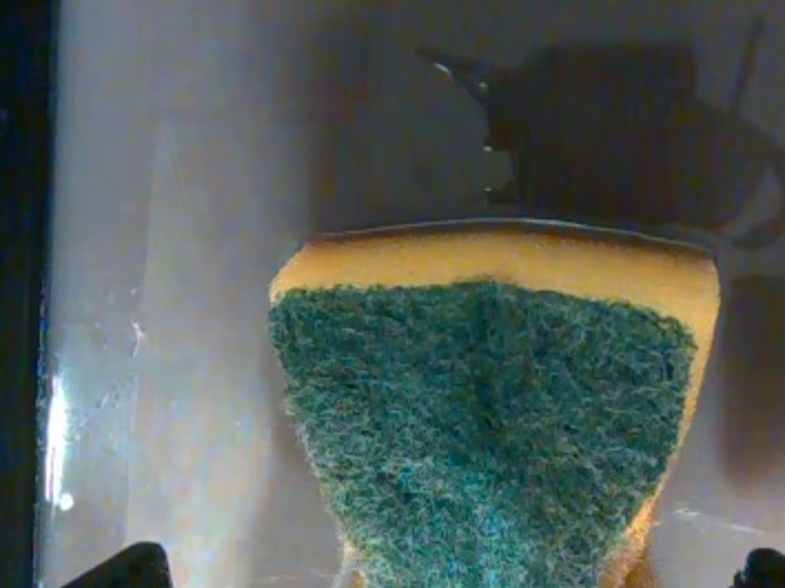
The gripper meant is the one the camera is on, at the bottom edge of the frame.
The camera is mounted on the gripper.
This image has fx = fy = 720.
> displacement to the green-and-yellow sponge at column 482, row 484, fingertip origin, gripper axes
Report lengths in cm. Round it.
Right by 0 centimeters / up by 2 centimeters / back by 0 centimeters
